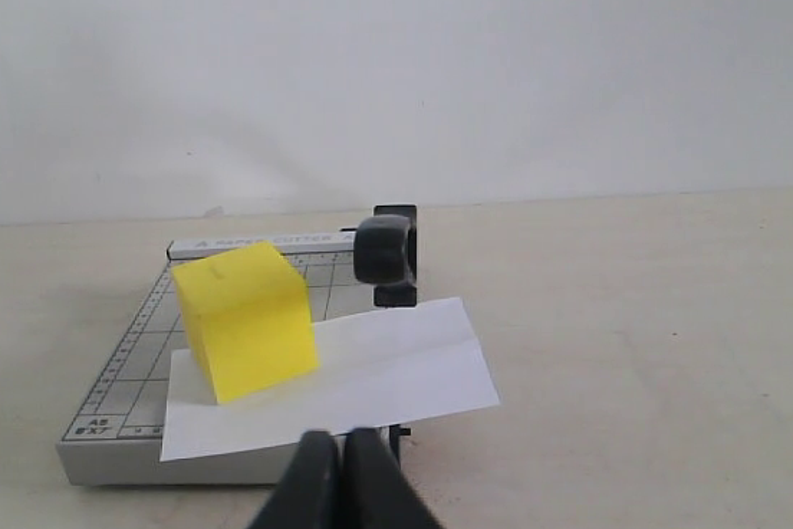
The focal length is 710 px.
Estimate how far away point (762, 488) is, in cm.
35.6
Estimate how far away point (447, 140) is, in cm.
64.3
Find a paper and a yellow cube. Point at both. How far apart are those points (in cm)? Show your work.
Paper: pixel (395, 364), depth: about 40.5 cm
Yellow cube: pixel (242, 298), depth: about 37.3 cm
Difference across the image: about 9.2 cm
Depth difference = 40.5 - 37.3 = 3.2 cm
Distance = sqrt(difference across the image^2 + depth difference^2) = sqrt(9.2^2 + 3.2^2) = 9.7 cm
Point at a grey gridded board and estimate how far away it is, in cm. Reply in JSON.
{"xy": [111, 443], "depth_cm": 37.7}
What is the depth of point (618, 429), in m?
0.400
